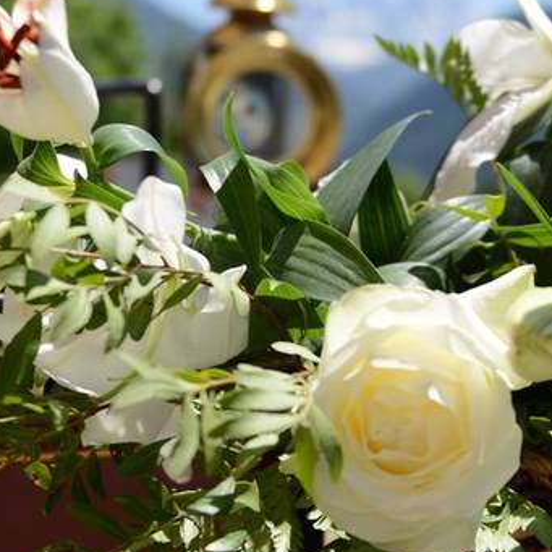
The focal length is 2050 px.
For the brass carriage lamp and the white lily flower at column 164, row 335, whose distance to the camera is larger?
brass carriage lamp
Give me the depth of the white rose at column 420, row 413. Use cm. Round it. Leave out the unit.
70
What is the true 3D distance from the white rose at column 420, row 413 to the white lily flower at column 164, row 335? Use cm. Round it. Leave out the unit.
11
